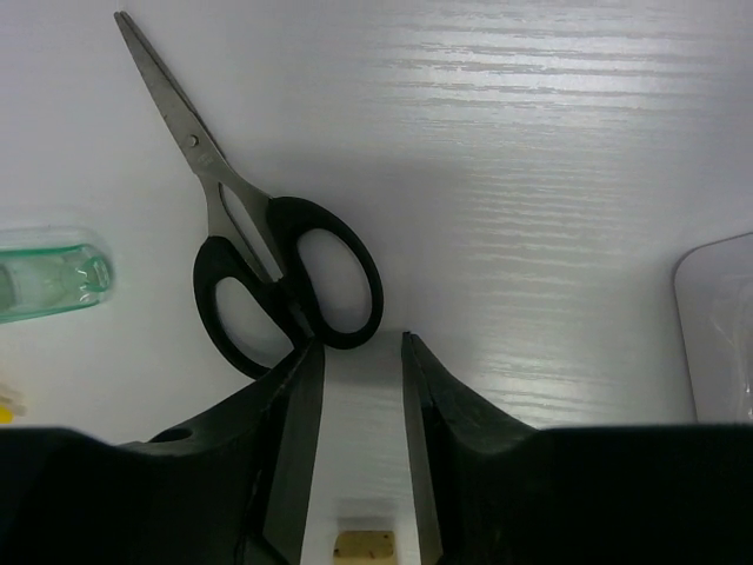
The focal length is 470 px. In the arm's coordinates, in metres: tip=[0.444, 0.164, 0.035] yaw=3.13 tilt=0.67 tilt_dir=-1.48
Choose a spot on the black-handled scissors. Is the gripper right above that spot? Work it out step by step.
Black-handled scissors: at (226, 256)
Spot straight below the gripper: (363, 342)
Offset right in the image ≈ -0.042 m
Offset up in the image ≈ 0.029 m
Image right, in the arm's axes = (cos(yaw), sin(yaw)) = (cos(3.13), sin(3.13)) = (-1.000, 0.012)
Image up, in the arm's axes = (-sin(yaw), cos(yaw)) = (-0.012, -1.000)
Move = offset right × image right + offset up × image up = -0.042 × (-1.000, 0.012) + 0.029 × (-0.012, -1.000) = (0.042, -0.030) m
New position = tip + move = (0.444, 0.164) + (0.042, -0.030) = (0.486, 0.134) m
Distance to move = √(0.042² + (-0.030)²) = 0.052 m
Lined up (within 0.02 m)? 0.052 ≥ 0.02, so no
